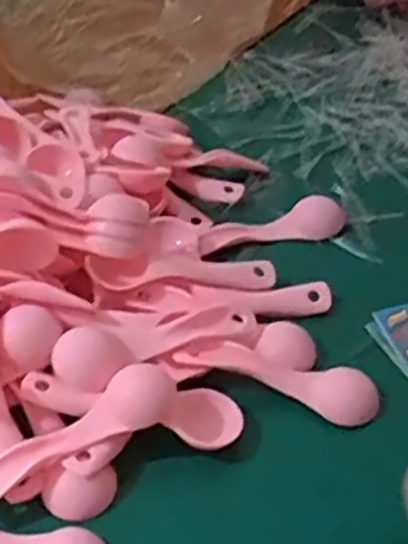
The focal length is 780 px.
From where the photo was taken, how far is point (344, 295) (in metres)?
0.483

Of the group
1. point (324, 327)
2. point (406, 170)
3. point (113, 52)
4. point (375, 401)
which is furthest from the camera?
point (113, 52)

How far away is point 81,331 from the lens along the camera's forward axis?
413 millimetres

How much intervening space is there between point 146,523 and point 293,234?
21.5 centimetres

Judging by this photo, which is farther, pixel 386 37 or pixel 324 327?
pixel 386 37

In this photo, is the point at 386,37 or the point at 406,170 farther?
the point at 386,37

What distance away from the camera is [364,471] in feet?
1.329

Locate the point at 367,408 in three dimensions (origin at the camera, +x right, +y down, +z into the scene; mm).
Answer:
(87, 73, 409)

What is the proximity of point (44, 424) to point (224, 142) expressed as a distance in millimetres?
294

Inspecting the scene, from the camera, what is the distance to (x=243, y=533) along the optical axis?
1.326 ft

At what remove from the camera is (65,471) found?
0.372 m

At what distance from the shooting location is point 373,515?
0.402 meters

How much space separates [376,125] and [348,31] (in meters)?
0.155

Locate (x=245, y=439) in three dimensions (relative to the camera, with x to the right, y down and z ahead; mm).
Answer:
(22, 89, 409)

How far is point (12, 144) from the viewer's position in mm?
516

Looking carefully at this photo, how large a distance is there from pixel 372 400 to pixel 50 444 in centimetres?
17.0

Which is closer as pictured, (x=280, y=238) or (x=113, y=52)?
(x=280, y=238)

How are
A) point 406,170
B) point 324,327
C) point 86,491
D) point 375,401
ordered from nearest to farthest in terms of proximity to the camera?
point 86,491 < point 375,401 < point 324,327 < point 406,170

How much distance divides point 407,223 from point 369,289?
6.8 cm

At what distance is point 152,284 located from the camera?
454 millimetres

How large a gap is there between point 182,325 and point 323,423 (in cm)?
9.3

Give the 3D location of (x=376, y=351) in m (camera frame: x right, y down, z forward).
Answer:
(0.101, 0.046, 0.452)

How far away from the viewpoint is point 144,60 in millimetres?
666
